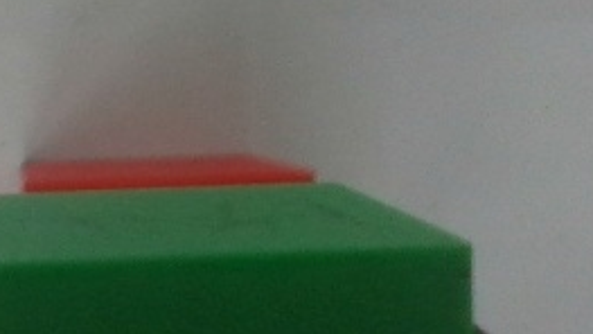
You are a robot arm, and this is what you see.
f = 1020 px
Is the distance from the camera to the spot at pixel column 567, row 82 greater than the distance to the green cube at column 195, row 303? Yes.
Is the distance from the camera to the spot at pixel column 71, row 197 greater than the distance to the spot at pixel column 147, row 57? No.
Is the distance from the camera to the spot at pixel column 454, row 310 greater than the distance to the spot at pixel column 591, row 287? No.
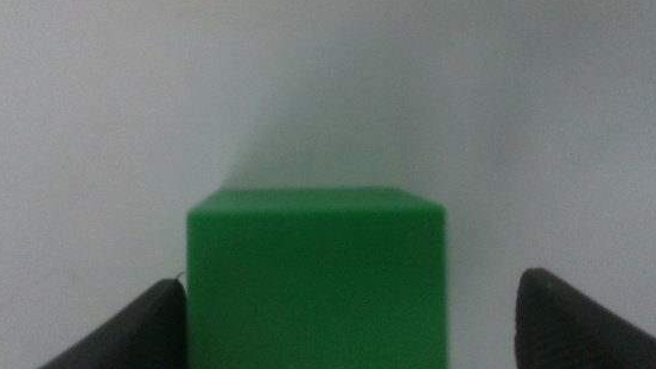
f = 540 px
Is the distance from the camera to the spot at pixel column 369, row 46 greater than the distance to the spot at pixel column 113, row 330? Yes.
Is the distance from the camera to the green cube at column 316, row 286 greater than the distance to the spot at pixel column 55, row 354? No.
